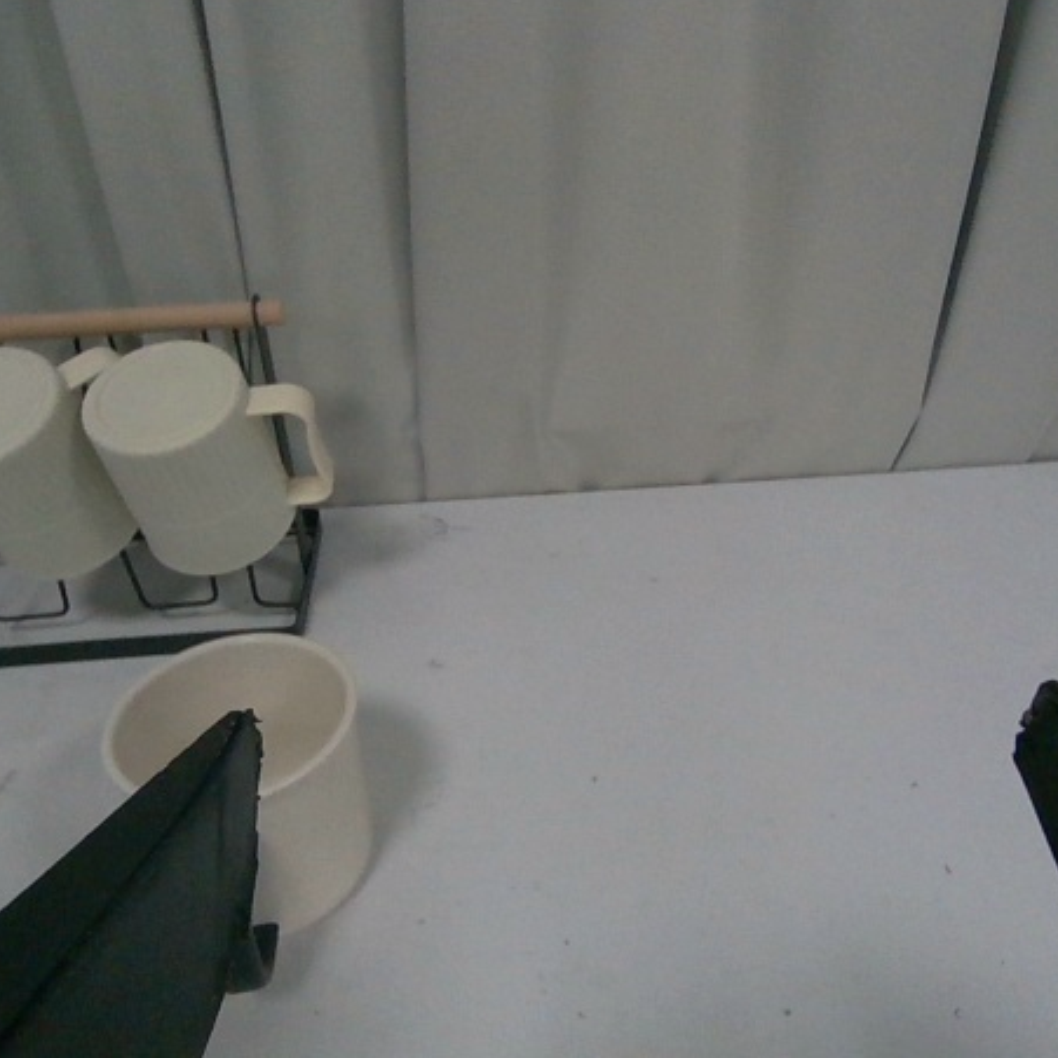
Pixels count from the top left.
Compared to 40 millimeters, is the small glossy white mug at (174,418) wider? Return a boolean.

true

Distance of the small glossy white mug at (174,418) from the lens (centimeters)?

roughly 42.3 centimeters

